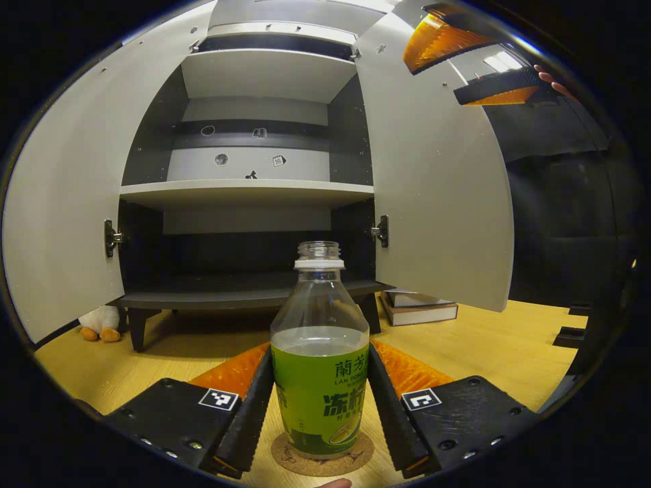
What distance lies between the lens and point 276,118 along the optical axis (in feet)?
1.829

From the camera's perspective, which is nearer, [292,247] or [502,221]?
[502,221]

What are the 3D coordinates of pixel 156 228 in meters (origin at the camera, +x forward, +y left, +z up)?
(0.427, 0.420, 0.046)

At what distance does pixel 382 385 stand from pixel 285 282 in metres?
0.362

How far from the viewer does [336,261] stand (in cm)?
12.0

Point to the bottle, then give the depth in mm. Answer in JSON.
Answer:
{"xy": [319, 352], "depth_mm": 95}

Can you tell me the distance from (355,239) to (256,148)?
1.325 ft

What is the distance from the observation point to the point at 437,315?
1.480 feet

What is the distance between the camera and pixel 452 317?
1.491ft

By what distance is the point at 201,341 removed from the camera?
360 mm

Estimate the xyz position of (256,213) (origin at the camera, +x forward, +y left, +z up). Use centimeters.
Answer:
(54.9, 17.9, 9.0)

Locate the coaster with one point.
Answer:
(324, 468)

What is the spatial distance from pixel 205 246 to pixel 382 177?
458mm

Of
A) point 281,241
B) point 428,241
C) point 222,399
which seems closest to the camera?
point 222,399

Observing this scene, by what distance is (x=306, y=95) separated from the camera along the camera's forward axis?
55.0 cm

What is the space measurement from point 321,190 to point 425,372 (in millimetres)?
320

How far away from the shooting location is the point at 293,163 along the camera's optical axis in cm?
59.4

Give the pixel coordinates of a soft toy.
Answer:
(97,321)

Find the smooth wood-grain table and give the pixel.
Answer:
[499, 352]

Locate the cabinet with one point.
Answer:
[248,196]

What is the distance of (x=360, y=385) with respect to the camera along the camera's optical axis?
10.1 centimetres
